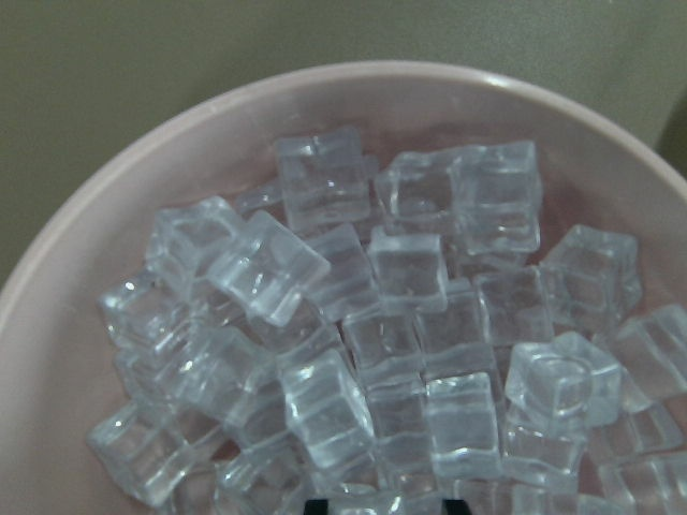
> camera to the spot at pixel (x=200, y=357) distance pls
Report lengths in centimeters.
That's 15.0 centimeters.
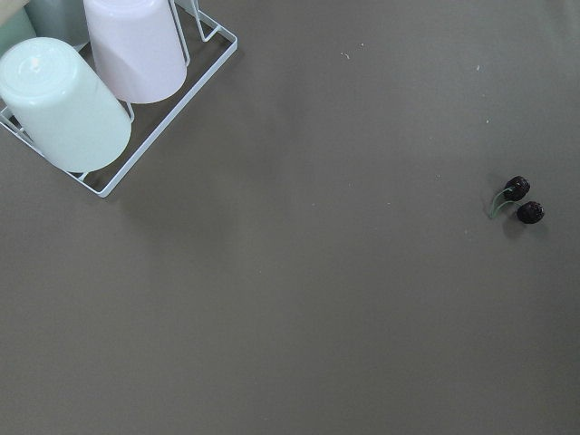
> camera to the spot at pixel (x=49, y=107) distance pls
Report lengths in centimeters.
That's 28.1 centimeters.
